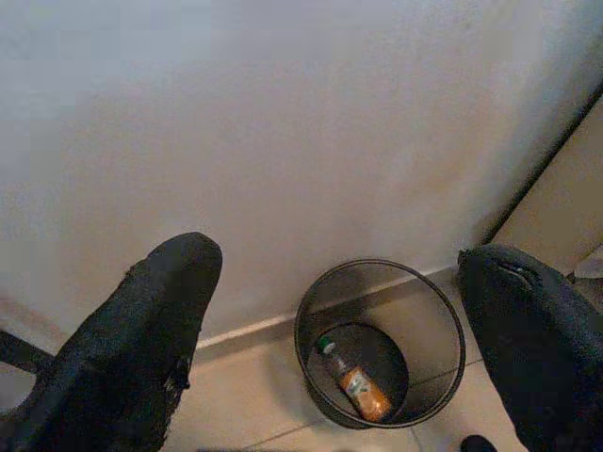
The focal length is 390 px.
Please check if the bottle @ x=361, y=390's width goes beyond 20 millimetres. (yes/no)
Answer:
Yes.
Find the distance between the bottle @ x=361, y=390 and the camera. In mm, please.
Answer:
691 millimetres.
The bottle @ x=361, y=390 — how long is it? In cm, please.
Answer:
18 centimetres.
